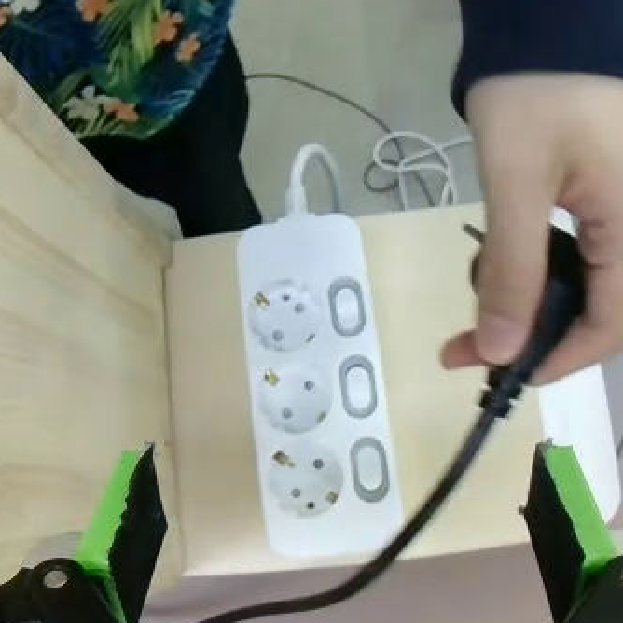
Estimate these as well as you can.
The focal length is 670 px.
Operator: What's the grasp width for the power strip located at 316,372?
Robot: I'd put it at 6.7 cm.
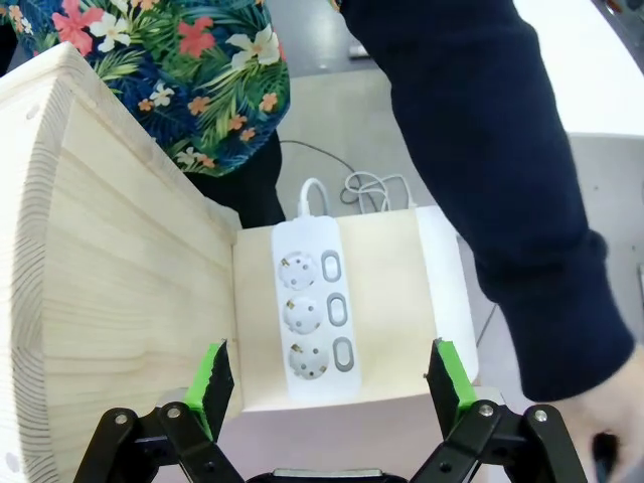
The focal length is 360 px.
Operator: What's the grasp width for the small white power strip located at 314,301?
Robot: I'd put it at 6.8 cm.
